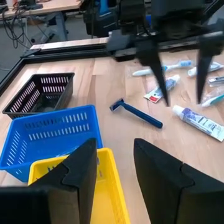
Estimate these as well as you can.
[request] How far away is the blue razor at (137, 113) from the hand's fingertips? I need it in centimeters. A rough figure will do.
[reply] 30 centimeters
